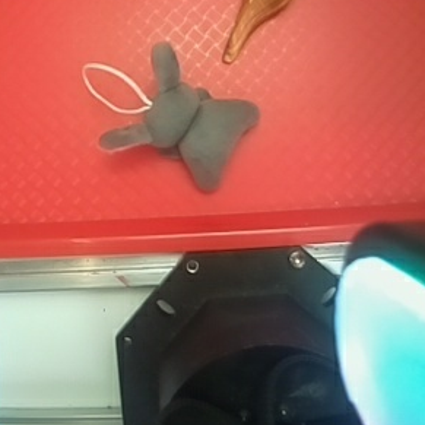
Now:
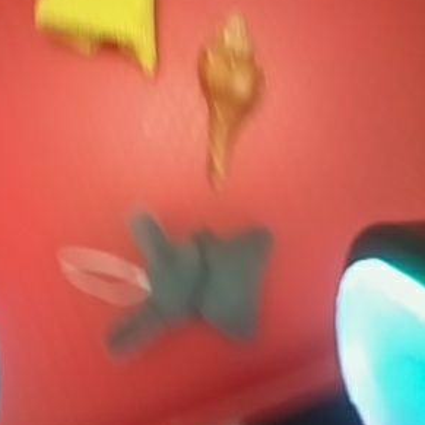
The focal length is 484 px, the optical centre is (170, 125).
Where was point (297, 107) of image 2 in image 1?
[314, 23]
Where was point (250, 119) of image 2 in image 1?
[273, 19]
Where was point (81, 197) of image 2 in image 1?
[112, 35]
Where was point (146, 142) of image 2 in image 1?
[182, 9]
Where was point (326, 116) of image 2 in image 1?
[335, 39]
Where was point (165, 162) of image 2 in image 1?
[191, 30]
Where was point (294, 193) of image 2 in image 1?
[287, 90]
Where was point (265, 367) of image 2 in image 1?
[214, 218]
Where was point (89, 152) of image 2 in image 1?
[132, 1]
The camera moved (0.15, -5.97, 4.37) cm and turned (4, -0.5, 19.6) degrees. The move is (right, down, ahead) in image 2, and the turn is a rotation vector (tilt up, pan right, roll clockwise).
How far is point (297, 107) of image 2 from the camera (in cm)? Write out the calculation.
In image 1: (314, 23)
Lens distortion: small
Corrected for the turn = (314, 23) rotated by (-4, 0.5, -19.6) degrees = (280, 15)
Disparity in y = 15 - 107 = -92 px
Pixels from centre = 15 - 125 = -110 px
Depth = (focal length * move down - pixels from centre * move ahead) / disparity = (484 * (-5.97) - (-110) * 4.37) / (-92) = (-2889.48 - (-480.7)) / (-92) = -2408.78 / (-92) = 26.2 cm
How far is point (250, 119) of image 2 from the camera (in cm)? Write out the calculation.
In image 1: (273, 19)
Lens distortion: small
Corrected for the turn = (273, 19) rotated by (-4, 0.5, -19.6) degrees = (240, 25)
Disparity in y = 25 - 119 = -94 px
Pixels from centre = 25 - 125 = -100 px
Depth = (focal length * move down - pixels from centre * move ahead) / disparity = (484 * (-5.97) - (-100) * 4.37) / (-94) = (-2889.48 - (-437)) / (-94) = -2452.48 / (-94) = 26.1 cm
